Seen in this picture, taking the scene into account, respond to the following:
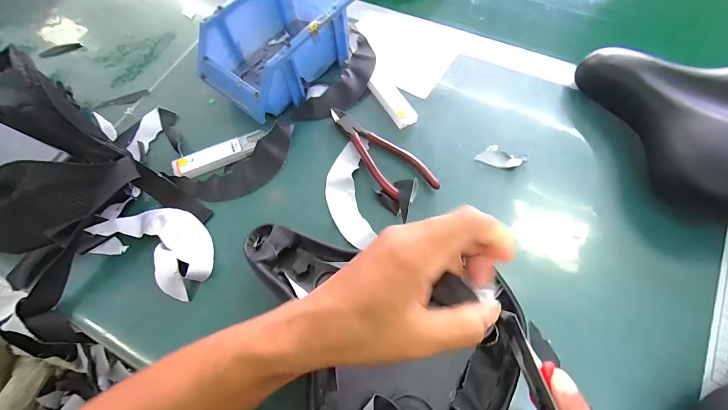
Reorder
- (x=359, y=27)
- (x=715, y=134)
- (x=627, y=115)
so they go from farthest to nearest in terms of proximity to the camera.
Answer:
(x=359, y=27) > (x=627, y=115) > (x=715, y=134)

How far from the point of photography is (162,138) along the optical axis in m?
0.392

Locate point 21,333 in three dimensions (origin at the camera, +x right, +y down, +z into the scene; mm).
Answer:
(-324, 121, 299)

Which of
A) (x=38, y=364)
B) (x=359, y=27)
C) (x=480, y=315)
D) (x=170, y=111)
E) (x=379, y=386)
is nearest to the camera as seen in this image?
(x=480, y=315)

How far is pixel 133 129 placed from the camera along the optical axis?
40.0 cm

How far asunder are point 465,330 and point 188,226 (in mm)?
297

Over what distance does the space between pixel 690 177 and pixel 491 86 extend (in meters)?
0.224

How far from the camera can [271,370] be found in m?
0.172

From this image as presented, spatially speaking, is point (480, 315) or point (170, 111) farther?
point (170, 111)

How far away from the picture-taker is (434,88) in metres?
0.408

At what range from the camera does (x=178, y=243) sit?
324 millimetres

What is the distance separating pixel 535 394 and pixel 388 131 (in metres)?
0.290

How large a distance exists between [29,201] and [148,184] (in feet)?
0.326

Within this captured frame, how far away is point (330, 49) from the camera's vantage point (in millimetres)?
403

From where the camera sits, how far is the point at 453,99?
397 millimetres

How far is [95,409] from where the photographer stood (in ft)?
0.643

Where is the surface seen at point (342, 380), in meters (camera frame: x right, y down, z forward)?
(-0.015, 0.125, 0.225)

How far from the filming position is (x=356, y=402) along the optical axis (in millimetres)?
223

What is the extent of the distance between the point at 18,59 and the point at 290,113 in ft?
0.870

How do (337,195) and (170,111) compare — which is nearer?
(337,195)

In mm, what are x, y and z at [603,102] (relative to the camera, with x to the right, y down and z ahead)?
(283, -121, 374)

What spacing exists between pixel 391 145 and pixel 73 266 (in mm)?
353

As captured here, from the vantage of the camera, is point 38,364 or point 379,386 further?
point 38,364
